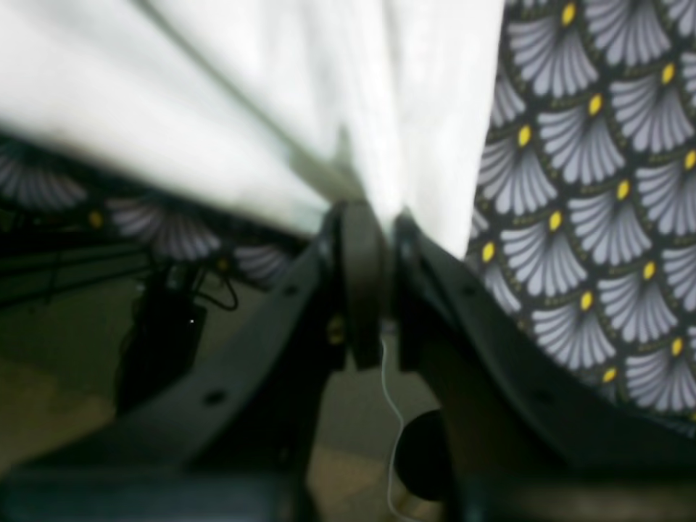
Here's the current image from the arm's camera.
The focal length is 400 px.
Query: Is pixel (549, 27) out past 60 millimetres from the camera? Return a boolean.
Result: true
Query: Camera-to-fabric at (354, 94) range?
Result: 110 millimetres
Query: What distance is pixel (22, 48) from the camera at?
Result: 110 millimetres
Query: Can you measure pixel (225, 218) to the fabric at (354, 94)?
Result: 51 millimetres
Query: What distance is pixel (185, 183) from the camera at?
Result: 114 millimetres
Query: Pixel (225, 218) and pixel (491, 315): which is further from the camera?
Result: pixel (225, 218)
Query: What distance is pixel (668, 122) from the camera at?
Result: 121 millimetres
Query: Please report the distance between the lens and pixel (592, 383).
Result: 131 millimetres
